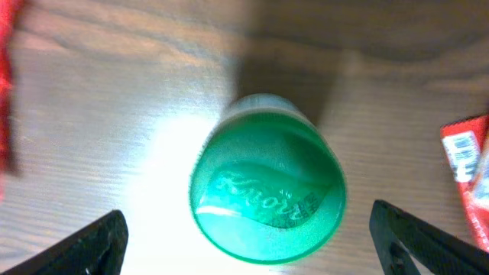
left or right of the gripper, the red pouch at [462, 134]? Looks like right.
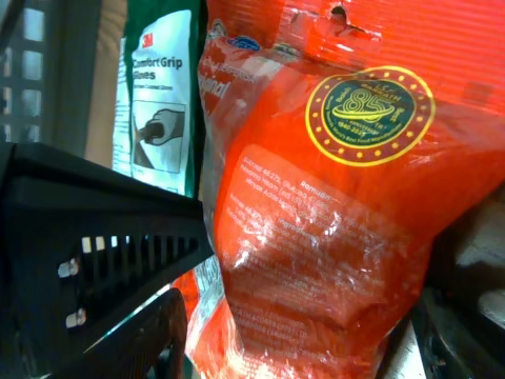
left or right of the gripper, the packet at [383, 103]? Looks like right.
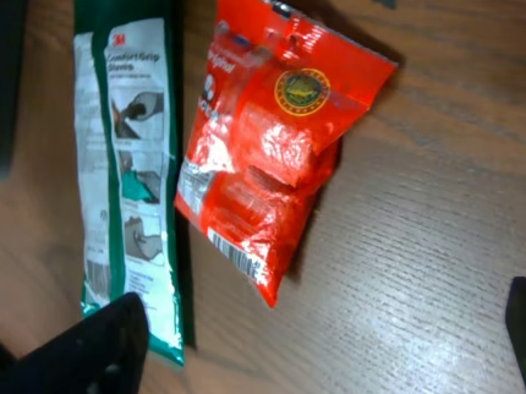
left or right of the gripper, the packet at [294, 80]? Looks like left.
